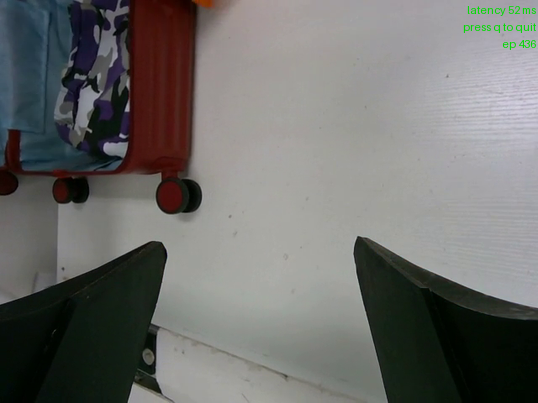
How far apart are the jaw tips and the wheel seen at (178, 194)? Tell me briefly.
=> About 36.3 cm.
